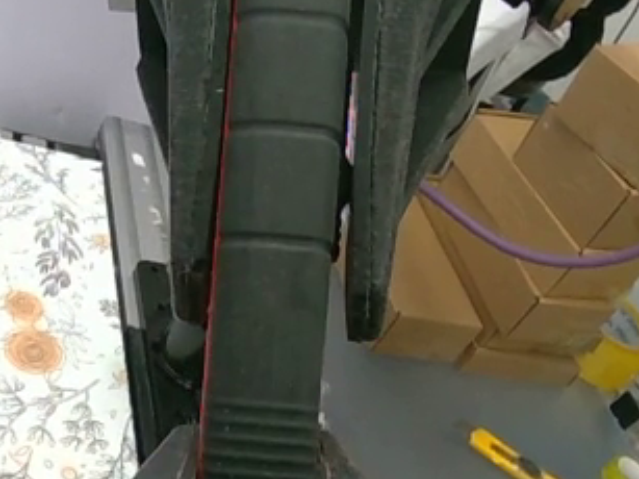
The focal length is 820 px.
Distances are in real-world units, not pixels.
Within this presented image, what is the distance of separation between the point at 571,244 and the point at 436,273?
128mm

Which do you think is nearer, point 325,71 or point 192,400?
point 325,71

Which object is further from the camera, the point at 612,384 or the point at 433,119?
the point at 612,384

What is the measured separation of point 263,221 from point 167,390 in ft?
1.491

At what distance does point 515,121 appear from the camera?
0.767 meters

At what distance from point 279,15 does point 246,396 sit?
0.175 feet

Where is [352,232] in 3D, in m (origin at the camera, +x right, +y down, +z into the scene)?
(0.005, -0.001, 0.120)

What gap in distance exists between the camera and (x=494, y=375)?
762 mm

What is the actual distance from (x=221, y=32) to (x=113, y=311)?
1.628 ft

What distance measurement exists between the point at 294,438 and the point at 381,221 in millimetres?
33

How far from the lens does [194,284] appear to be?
11.9 centimetres

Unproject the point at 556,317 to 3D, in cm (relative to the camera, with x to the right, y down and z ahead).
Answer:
(20.1, 6.7, 70.6)

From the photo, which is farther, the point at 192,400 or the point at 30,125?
the point at 30,125

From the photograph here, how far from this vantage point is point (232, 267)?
11.2 cm

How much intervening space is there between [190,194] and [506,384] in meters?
0.692

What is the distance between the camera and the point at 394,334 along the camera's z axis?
2.271 feet

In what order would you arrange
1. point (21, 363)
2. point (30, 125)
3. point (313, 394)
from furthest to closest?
point (30, 125)
point (21, 363)
point (313, 394)

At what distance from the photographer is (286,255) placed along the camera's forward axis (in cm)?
11.2

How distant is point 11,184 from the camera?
644 millimetres

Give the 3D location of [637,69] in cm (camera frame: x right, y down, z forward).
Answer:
(23.1, -12.1, 63.0)

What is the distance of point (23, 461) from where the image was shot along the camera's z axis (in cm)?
46.3

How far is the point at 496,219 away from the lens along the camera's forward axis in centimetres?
73.2

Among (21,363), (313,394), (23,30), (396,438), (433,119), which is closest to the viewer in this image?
(313,394)
